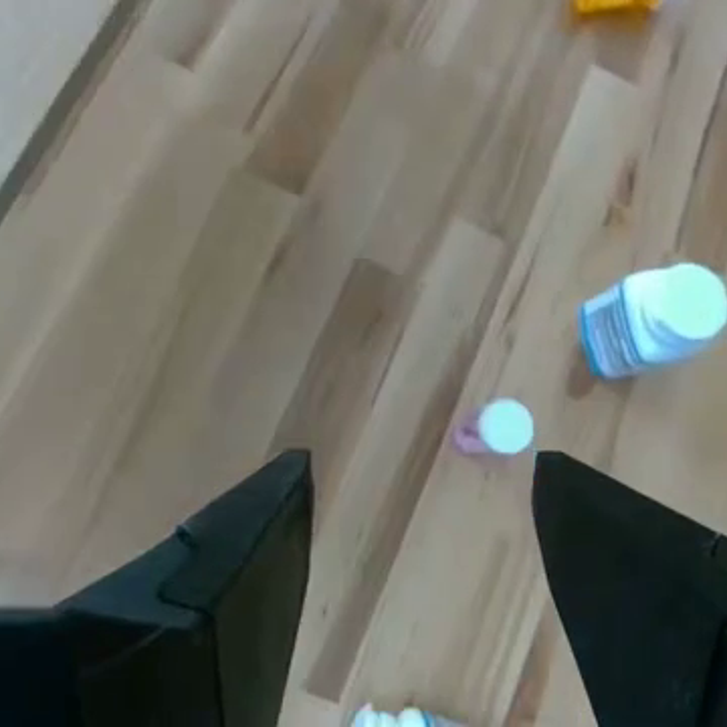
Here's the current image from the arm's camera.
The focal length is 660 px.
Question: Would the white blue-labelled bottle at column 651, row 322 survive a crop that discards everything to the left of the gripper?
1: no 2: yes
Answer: 2

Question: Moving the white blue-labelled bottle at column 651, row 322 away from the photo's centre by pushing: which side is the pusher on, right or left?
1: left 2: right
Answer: 1

